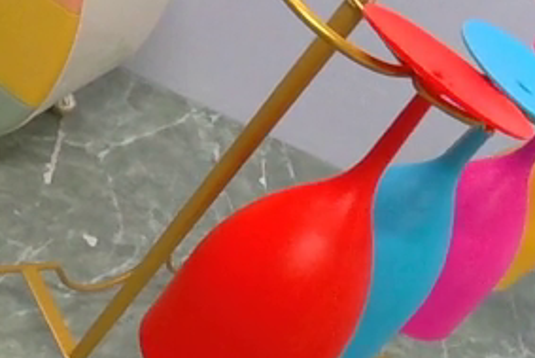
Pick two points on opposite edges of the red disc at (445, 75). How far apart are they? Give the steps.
True span ≈ 7.0 cm
Edges: (365, 11), (525, 139)
Span in pixels = √((525 − 365)² + (139 − 11)²) = 205 px
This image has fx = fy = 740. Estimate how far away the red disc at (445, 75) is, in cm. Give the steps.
Distance = focal length × true span ÷ span in pixels = 740 × 7.0 ÷ 205 = 25.3 cm
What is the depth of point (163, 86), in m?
0.82
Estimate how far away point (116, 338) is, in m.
0.56
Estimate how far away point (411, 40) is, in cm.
26.1
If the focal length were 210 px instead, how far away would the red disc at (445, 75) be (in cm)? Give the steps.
Distance = focal length × true span ÷ span in pixels = 210 × 7.0 ÷ 205 = 7.2 cm
